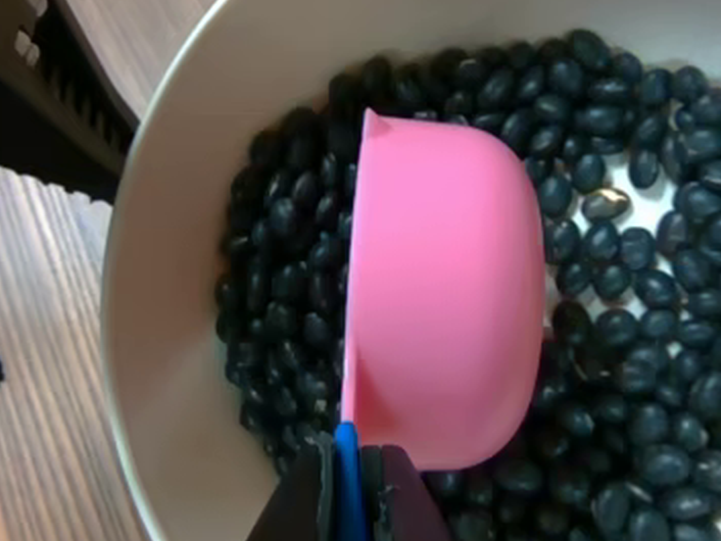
The estimated depth of the spot at 354,478 from the camera is three inches.
The estimated depth of the spot at 50,533 from the camera is eleven inches.
The estimated depth of the spot at 29,411 from the camera is twelve inches.
The estimated depth of the spot at 160,33 from the camera is eleven inches.
The estimated depth of the spot at 70,203 from the camera is twelve inches.
The estimated depth of the spot at 15,237 from the camera is twelve inches.
From the look of it, the spot at 58,292 is twelve inches from the camera.
Between the spot at 160,33 and the spot at 58,292, the distance is five inches.
